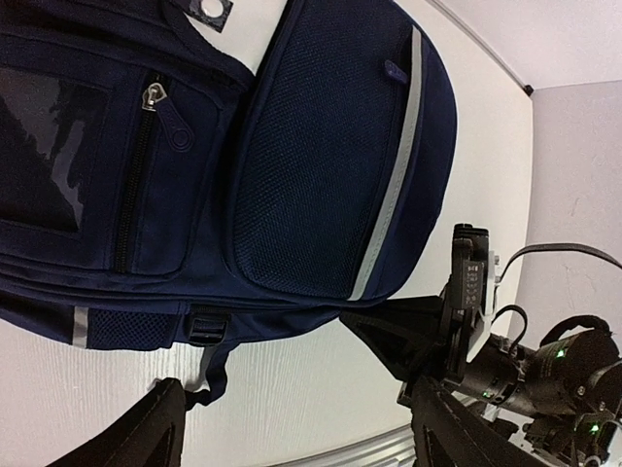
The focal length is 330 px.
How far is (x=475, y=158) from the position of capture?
0.51m

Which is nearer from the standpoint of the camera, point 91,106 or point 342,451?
point 91,106

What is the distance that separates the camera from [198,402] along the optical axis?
0.30 m

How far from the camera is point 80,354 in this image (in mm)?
238

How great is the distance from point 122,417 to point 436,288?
1.589ft

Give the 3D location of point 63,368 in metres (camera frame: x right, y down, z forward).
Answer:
(-0.219, 0.129, 0.230)

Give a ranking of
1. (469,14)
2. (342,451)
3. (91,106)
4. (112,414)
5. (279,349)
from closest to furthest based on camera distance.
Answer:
(91,106) → (112,414) → (279,349) → (342,451) → (469,14)

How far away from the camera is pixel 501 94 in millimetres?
562

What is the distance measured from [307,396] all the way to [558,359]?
0.29 metres

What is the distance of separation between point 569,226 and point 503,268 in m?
0.21

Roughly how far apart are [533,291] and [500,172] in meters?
0.31

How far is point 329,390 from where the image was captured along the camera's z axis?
386mm

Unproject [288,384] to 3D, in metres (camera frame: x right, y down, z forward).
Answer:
(-0.017, 0.182, 0.354)

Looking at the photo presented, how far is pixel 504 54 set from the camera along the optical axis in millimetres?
576

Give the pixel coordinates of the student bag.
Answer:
(321,146)

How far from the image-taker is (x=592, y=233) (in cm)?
53.4

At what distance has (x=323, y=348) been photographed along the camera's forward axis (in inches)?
14.74

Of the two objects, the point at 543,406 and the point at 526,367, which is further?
the point at 526,367
